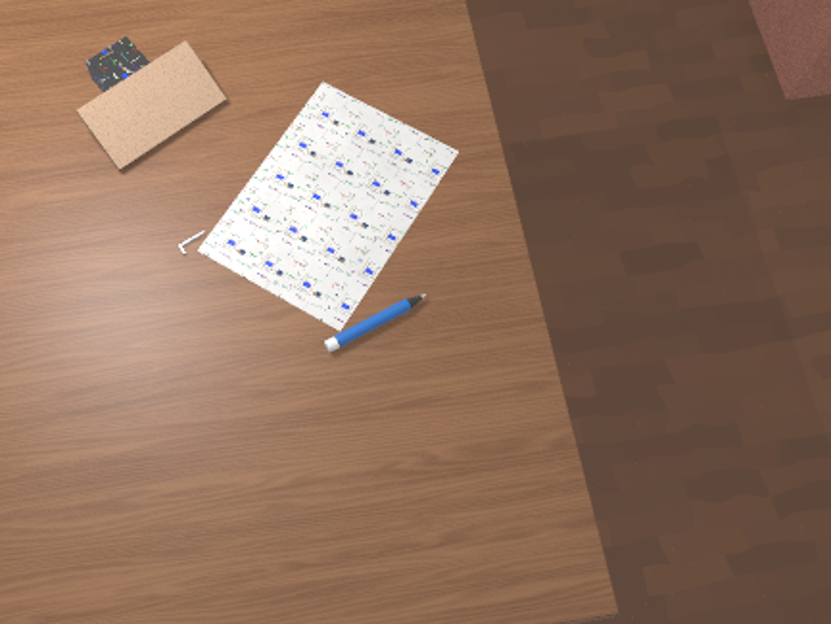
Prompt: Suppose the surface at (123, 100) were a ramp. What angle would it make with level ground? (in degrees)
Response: Roughly 26°

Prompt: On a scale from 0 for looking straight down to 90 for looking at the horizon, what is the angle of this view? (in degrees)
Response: Roughly 24°

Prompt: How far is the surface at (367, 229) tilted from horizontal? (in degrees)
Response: Roughly 0°

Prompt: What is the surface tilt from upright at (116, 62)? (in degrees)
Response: Roughly 90°

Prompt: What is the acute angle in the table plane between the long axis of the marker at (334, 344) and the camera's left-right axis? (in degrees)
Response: Roughly 31°

